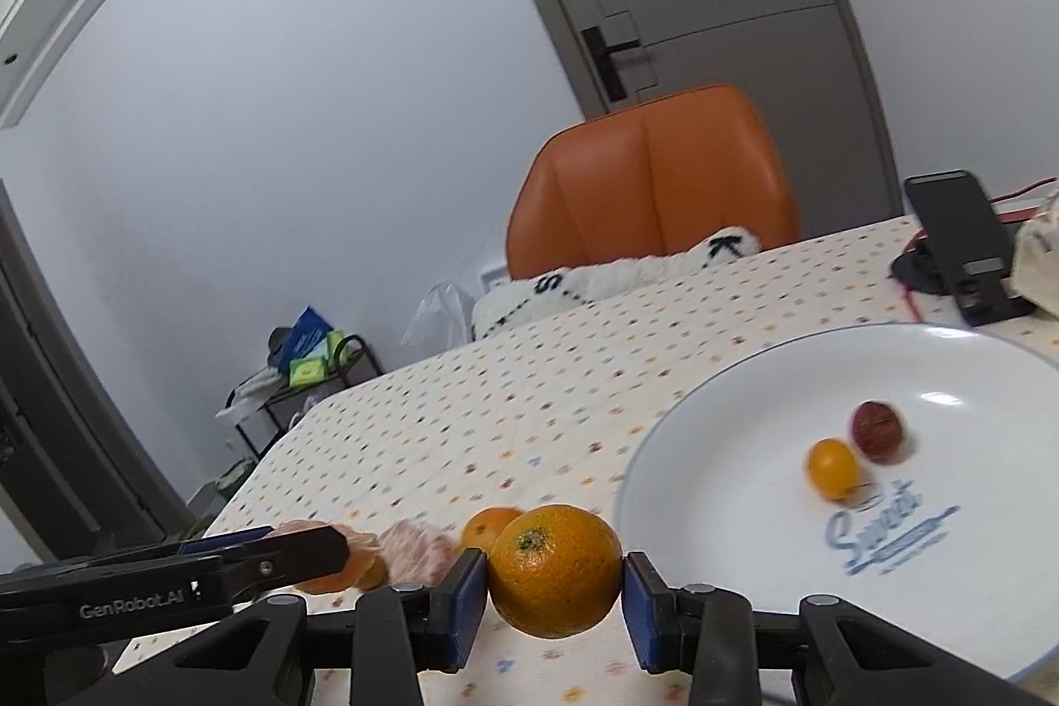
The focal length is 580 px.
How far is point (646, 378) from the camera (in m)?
0.380
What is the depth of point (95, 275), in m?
1.930
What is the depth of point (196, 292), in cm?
194.7
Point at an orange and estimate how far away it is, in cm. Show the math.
Location: (555, 569)
Edge pixels: (555, 505), (555, 637)
Size in the image = 637 - 505 = 132 px
Real size ≈ 3.0 cm
Depth = focal length × real size / size in the image = 580 × 3.0 / 132 = 13.2 cm
